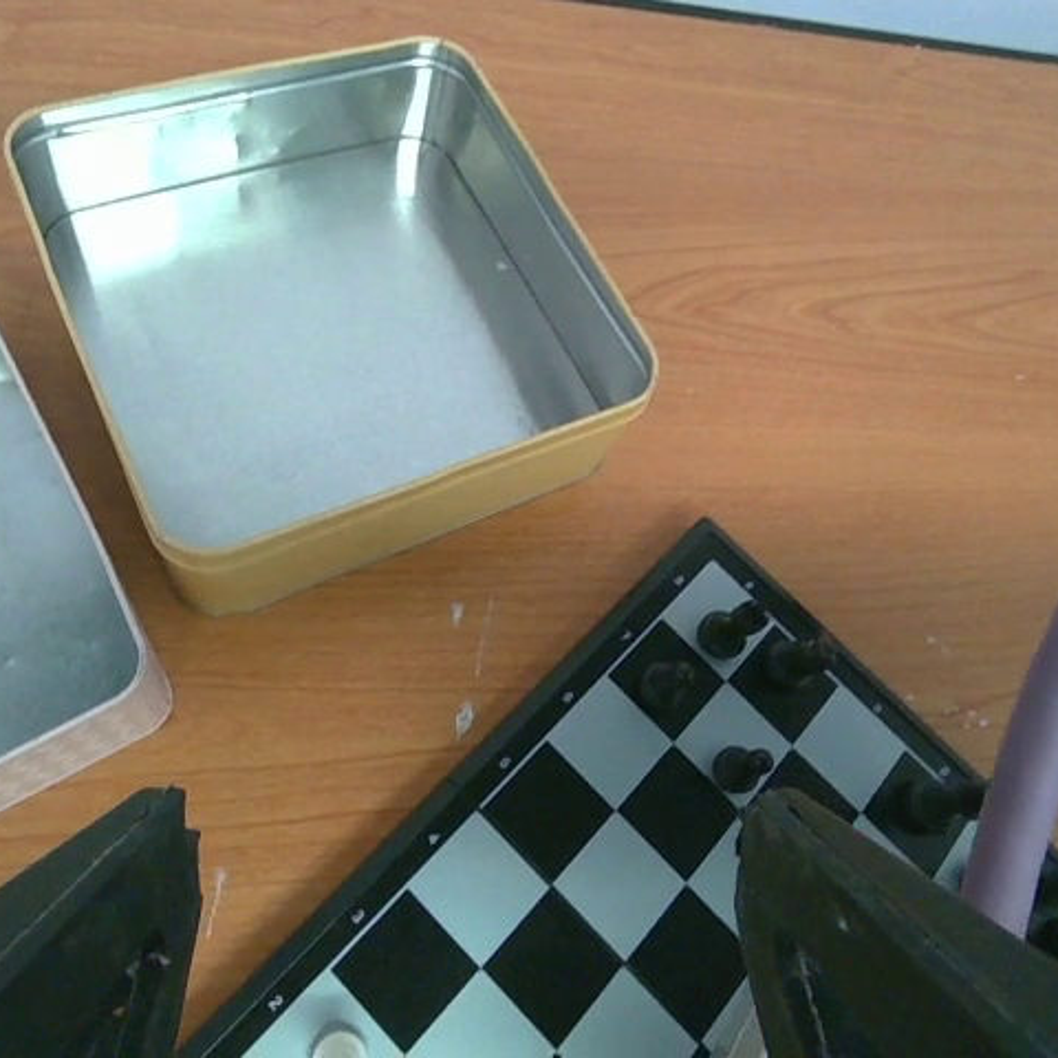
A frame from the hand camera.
<question>Wider than 40 cm? I mean the open silver tin. (Y/N)</question>
<answer>N</answer>
<question>Estimate depth: the open silver tin. No need to be exact. Reply in plain English.</question>
<answer>It's roughly 27 cm from the lens.</answer>
